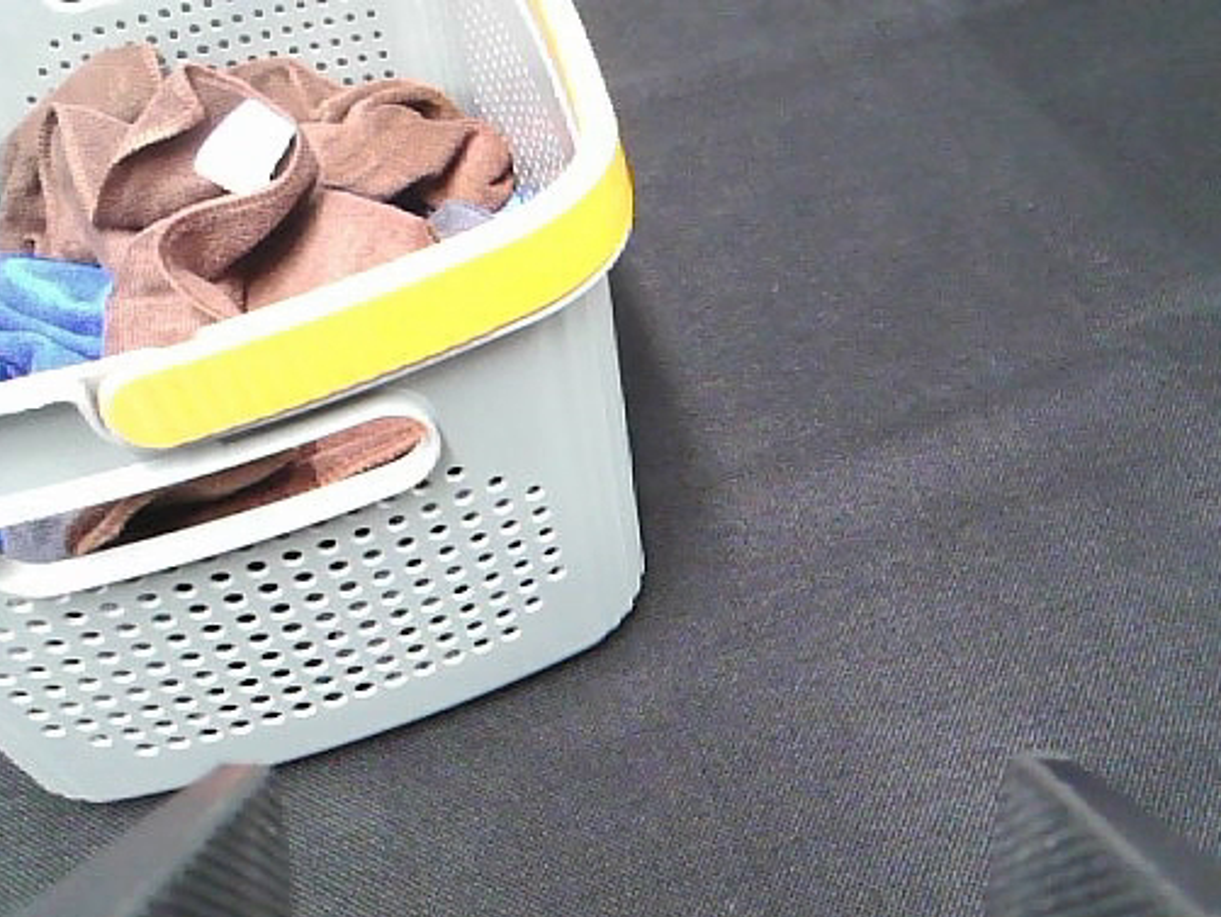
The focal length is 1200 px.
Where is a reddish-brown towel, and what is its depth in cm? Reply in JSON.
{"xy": [254, 183], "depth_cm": 44.8}
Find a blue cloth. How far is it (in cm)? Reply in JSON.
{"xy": [15, 319], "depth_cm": 47.4}
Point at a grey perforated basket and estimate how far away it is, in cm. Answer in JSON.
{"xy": [351, 633], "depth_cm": 38.1}
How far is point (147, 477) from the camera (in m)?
0.304
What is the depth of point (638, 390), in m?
0.531
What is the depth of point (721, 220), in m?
0.605
